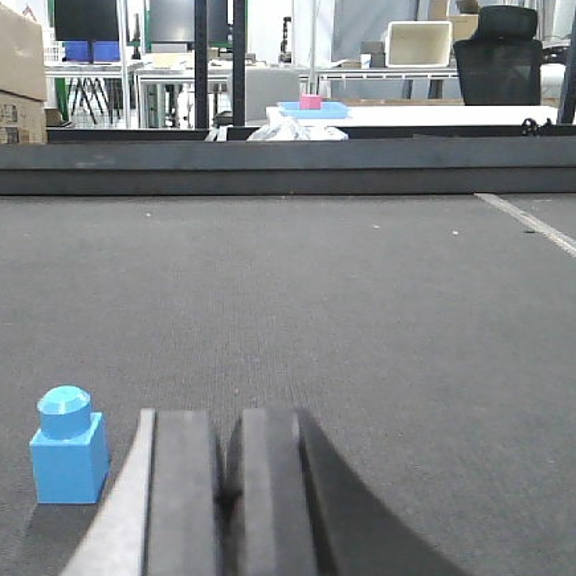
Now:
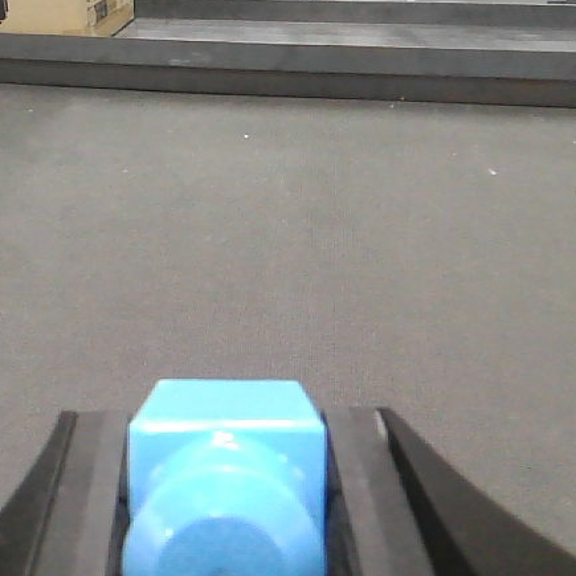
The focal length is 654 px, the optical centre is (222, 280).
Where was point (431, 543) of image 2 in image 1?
on the gripper
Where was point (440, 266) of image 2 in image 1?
[335, 276]
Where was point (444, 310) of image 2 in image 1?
[341, 300]
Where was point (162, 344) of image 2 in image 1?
[51, 334]
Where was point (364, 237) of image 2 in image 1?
[262, 263]
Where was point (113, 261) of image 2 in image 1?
[5, 287]
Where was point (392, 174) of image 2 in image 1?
[286, 230]
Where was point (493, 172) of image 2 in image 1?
[376, 226]
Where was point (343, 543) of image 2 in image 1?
on the gripper
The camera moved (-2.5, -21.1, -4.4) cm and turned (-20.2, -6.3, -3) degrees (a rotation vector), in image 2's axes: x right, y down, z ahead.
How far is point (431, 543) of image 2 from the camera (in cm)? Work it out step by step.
Match in image 1: it moves with the camera, so can't triangulate
Estimated depth ≈ 8.2 cm
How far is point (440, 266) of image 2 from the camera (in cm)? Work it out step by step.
Match in image 1: (335, 276)
Lens distortion: small
Without the rotation = (335, 276) rotated by (20.2, 6.3, 3) degrees = (428, 40)
Parallax in y = 40 − 266 = -226 px
Pixels from centre = 40 − 280 = -240 px
Depth = (focal length × move down − pixels from centre × move ahead) ÷ parallax = (654 × (-21.1) − (-240) × (-4.4)) ÷ (-226) = (-13799.4 − 1056) ÷ (-226) = -14855.4 ÷ (-226) = 65.7 cm
